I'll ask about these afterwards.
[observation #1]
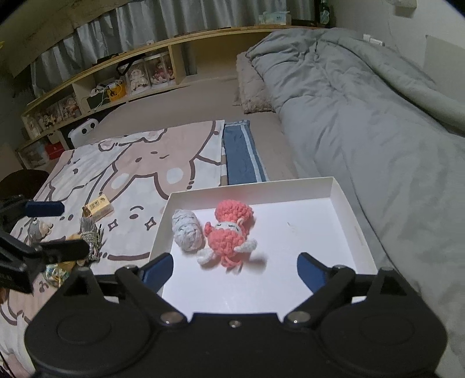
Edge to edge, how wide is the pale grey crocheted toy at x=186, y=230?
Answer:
51 mm.
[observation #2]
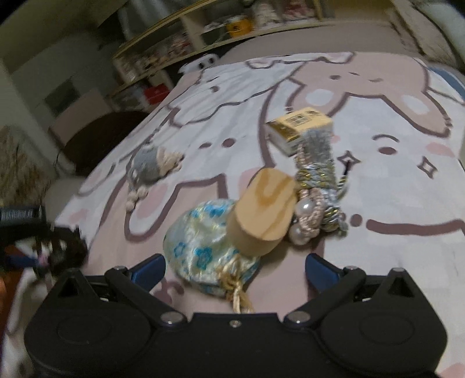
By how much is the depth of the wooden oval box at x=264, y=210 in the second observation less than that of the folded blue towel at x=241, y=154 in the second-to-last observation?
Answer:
385 mm.
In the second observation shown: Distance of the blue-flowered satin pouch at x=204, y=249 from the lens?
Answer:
170 mm.
